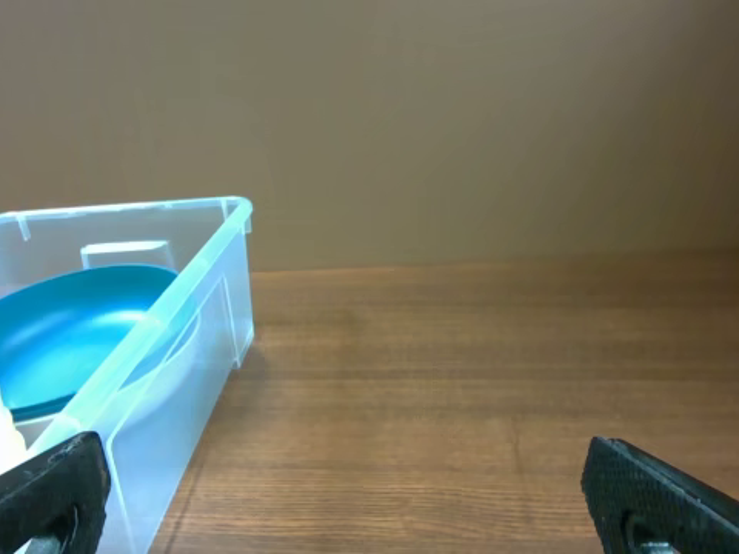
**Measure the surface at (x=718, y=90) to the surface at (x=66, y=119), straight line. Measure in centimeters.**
Estimated: 71.9 centimeters.

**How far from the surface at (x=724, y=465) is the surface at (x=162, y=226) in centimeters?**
It's about 48.7 centimeters.

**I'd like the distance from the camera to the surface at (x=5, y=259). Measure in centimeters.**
Roughly 48.4 centimeters from the viewpoint.

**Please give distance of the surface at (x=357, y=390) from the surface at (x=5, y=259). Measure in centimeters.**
Roughly 37.6 centimeters.

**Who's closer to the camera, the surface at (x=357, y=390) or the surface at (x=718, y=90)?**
The surface at (x=357, y=390) is the nearer one.

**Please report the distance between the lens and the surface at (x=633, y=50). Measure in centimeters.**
Approximately 51.6 centimeters.

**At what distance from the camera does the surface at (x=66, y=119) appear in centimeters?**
The depth is 56.3 centimeters.

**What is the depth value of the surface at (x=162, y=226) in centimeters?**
It's roughly 48.3 centimeters from the lens.

